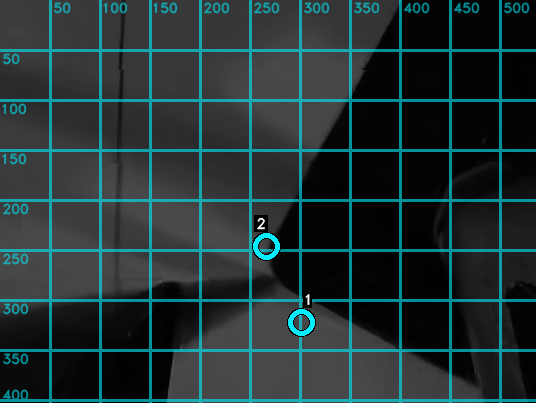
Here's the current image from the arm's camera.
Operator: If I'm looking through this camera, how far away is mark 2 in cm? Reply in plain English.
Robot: It's roughly 67.1cm from the lens.
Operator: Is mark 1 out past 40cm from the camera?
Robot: Yes.
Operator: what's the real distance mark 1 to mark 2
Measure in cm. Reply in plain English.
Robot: Best guess: 9.8cm.
